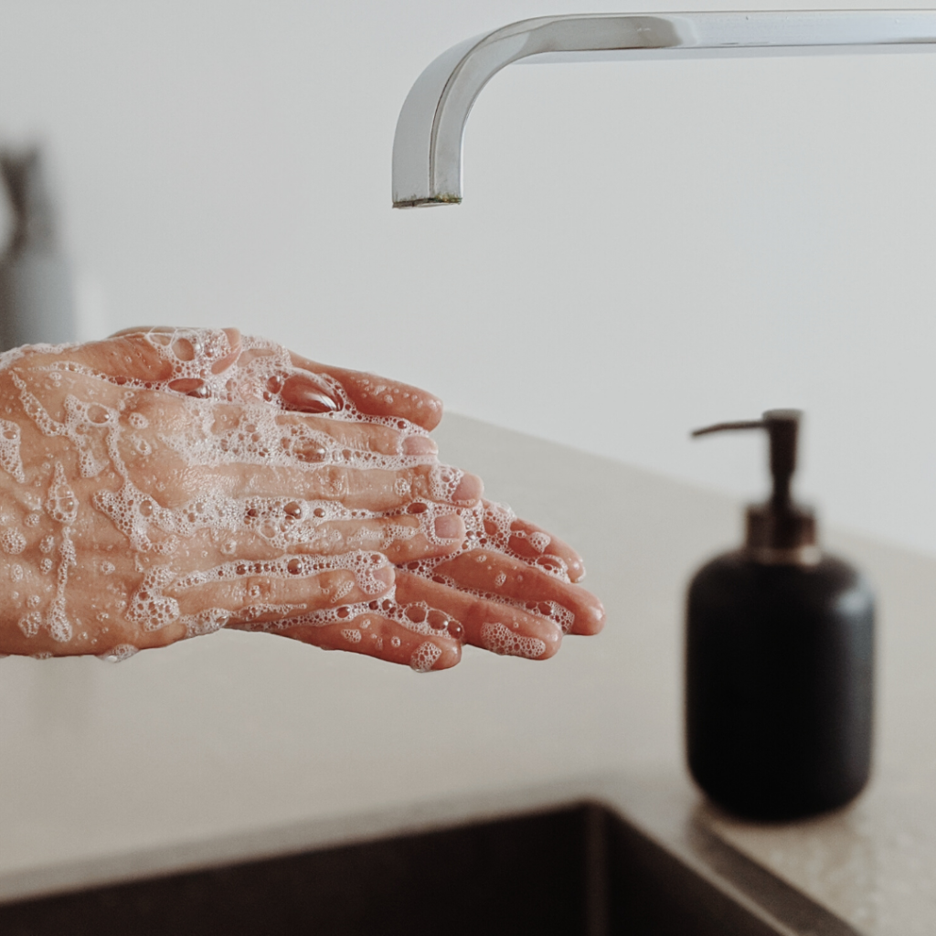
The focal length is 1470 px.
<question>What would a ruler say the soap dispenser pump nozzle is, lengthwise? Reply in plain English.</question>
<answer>End to end, the soap dispenser pump nozzle spans about 2.4 in.</answer>
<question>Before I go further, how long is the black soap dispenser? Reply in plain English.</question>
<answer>From one end to the other, the black soap dispenser is roughly 6.5 in.</answer>
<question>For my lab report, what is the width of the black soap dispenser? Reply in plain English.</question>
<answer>The real width of the black soap dispenser is roughly 2.9 in.</answer>
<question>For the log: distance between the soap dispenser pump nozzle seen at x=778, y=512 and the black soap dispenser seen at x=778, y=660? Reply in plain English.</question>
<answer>The Euclidean distance from the soap dispenser pump nozzle seen at x=778, y=512 to the black soap dispenser seen at x=778, y=660 measures 2.3 in.</answer>
